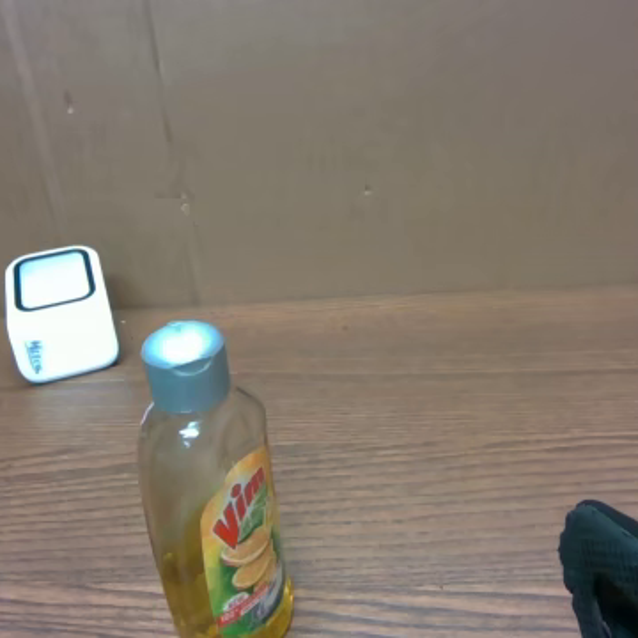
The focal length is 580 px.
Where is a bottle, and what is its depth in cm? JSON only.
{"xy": [210, 497], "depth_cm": 22.0}
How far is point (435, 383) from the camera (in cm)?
46.7
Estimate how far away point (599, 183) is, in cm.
56.2
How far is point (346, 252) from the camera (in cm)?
62.0
